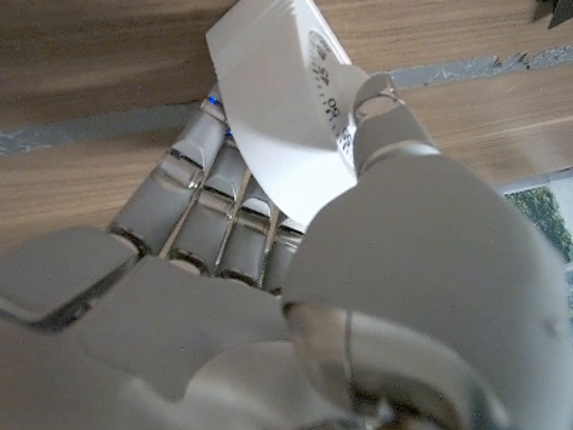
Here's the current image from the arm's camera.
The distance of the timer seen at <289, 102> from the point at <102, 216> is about 19.5 cm.
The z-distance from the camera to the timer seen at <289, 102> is 11.5 cm.
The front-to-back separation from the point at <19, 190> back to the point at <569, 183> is 47.0 cm.
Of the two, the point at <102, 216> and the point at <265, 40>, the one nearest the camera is the point at <265, 40>.
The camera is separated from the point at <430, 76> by 23.3 cm.
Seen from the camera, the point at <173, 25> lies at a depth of 13.4 cm.
